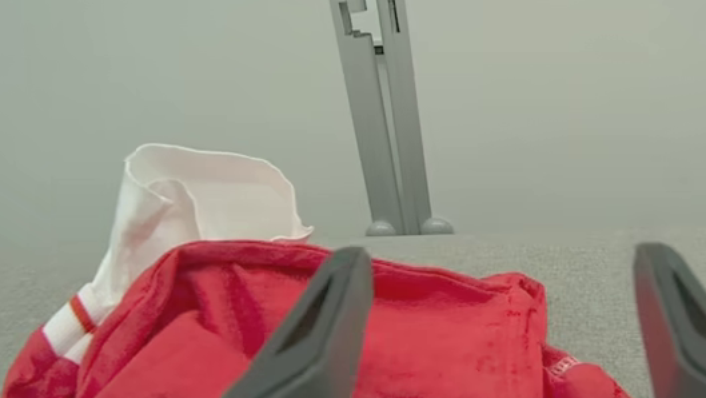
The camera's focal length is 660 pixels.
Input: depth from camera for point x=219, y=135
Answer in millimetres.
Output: The camera is 831 mm from point x=219, y=135.
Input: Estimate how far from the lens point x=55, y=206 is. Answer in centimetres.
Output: I'd estimate 94.0 cm.
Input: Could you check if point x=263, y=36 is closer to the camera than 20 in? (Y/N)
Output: N
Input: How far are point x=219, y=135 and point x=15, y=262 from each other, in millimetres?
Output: About 308 mm.
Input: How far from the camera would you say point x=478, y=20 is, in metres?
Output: 0.699 m.
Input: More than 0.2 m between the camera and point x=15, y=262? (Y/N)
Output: Y
